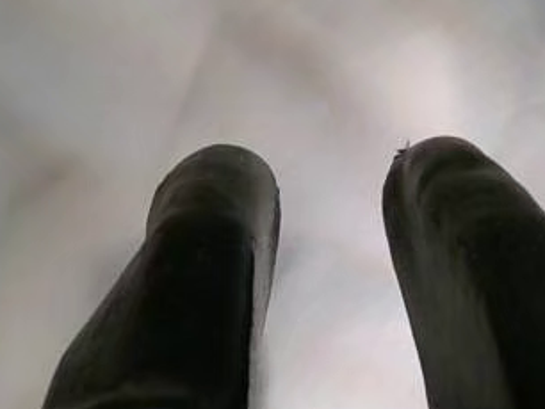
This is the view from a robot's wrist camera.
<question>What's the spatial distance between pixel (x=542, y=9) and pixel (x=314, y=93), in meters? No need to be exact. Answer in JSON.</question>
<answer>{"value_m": 0.21}</answer>
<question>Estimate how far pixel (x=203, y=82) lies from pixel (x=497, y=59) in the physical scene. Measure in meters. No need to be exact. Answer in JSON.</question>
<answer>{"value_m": 0.25}</answer>
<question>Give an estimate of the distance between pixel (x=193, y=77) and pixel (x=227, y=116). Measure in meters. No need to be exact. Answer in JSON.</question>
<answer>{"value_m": 0.04}</answer>
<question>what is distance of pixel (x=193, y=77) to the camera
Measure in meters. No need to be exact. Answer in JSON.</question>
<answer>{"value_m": 0.62}</answer>
